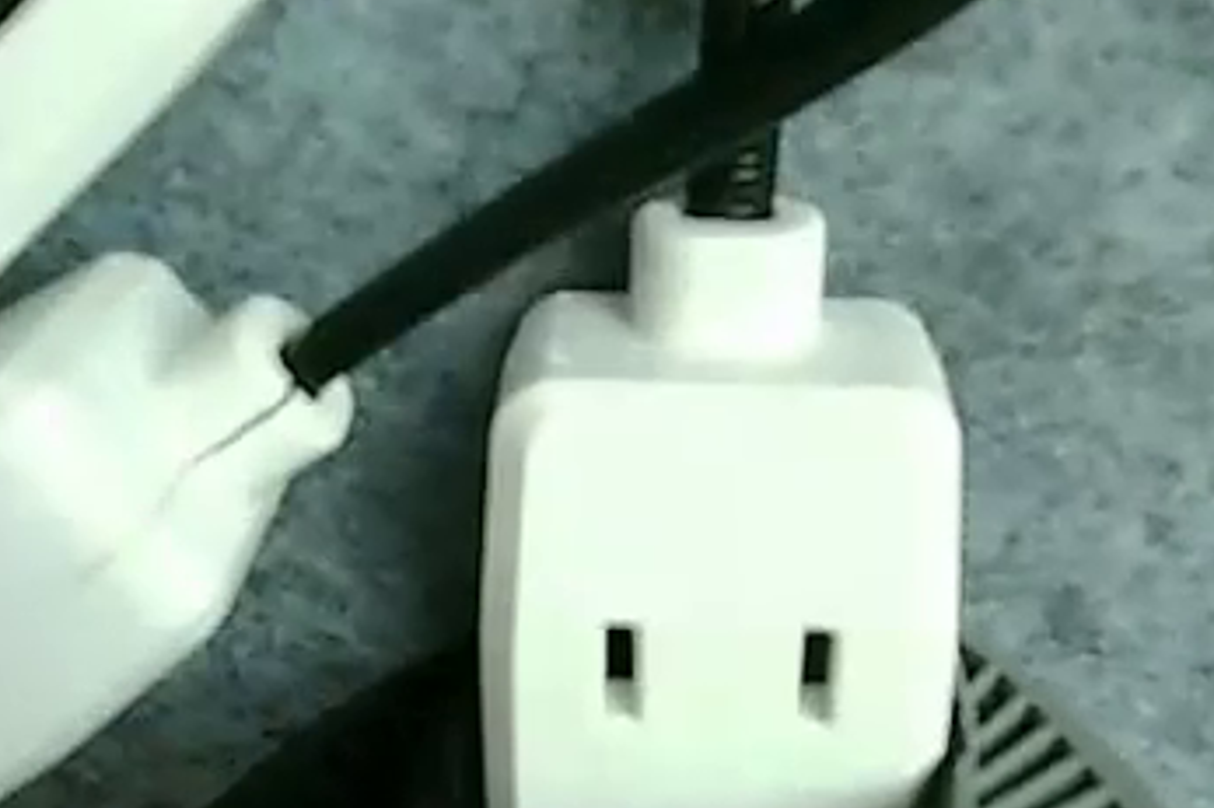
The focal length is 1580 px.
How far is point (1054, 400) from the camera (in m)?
0.103
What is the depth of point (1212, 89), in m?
0.093
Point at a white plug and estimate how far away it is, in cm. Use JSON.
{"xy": [722, 494], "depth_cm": 9.0}
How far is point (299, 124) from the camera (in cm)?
9.5
